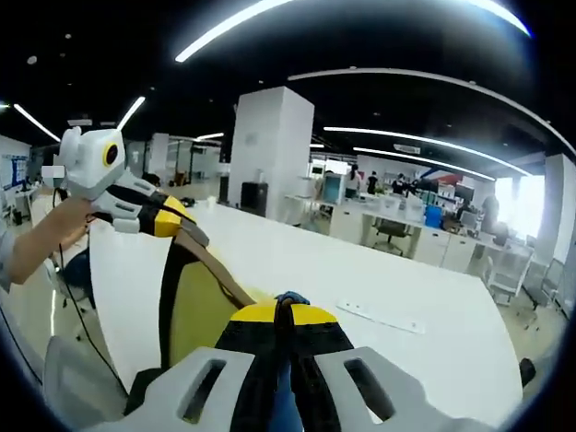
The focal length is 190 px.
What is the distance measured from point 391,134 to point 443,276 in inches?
182.51

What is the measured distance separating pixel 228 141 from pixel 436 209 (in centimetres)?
360.1

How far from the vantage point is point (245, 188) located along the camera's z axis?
2.87 metres

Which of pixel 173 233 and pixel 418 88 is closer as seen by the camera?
pixel 173 233

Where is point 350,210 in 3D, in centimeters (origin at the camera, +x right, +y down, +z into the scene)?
(78.3, -7.0, 235.5)

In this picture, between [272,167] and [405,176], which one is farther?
[405,176]

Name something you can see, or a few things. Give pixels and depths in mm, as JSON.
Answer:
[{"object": "thin white strip", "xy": [376, 318], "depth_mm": 476}, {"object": "long white table", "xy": [362, 272], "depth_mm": 764}, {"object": "garment", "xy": [201, 318], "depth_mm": 176}]

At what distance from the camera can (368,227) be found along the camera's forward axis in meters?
2.77

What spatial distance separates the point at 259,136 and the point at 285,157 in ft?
1.79

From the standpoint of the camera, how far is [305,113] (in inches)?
126.22

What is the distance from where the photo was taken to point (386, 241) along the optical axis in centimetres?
311.2

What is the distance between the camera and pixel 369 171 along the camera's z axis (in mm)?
6549

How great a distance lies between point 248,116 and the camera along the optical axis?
3039mm

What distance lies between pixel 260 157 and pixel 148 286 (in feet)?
9.19

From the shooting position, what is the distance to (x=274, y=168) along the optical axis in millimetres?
2909

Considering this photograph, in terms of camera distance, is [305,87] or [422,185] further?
[422,185]

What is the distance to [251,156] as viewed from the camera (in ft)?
10.21

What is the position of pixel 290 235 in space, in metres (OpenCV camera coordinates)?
(0.016, 0.112, 1.129)
